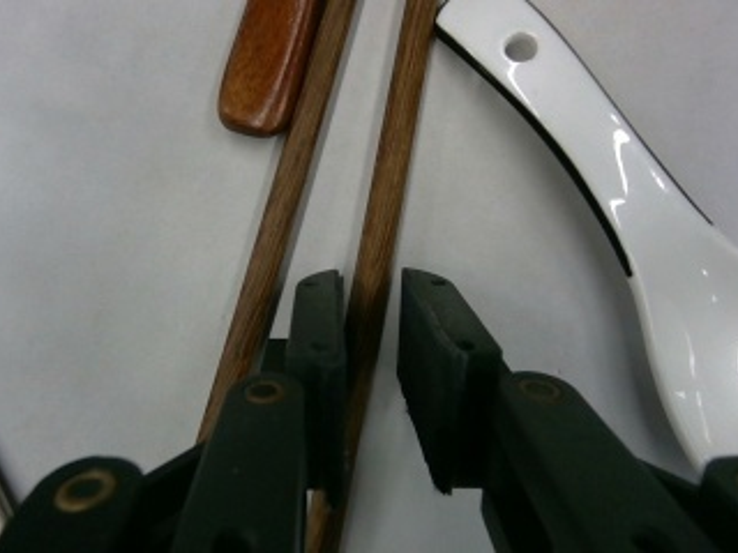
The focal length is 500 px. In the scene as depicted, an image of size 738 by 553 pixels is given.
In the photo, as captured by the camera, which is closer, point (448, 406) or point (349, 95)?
point (448, 406)

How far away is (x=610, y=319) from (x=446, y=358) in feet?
0.187

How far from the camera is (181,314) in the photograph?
10.9cm

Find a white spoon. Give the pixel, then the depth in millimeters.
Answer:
[672,266], 104 millimeters

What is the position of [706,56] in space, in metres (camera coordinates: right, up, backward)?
(0.072, 0.047, -0.113)

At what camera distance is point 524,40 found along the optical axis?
10.4 centimetres

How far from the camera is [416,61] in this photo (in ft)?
0.356

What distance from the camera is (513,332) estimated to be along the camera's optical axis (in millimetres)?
111

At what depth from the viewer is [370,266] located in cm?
10.1

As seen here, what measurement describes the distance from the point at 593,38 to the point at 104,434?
13.9 centimetres

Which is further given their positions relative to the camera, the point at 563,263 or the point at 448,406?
the point at 563,263

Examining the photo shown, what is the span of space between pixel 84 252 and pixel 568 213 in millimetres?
108

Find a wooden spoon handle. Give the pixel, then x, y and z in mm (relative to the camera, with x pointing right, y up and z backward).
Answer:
[266,63], at (-22, 45, -104)

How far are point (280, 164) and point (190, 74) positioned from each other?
1.14 inches

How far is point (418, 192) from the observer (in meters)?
0.111

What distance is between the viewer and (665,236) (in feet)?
0.338

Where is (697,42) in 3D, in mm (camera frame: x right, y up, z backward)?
(70, 50, -113)

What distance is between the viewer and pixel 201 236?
4.28 inches
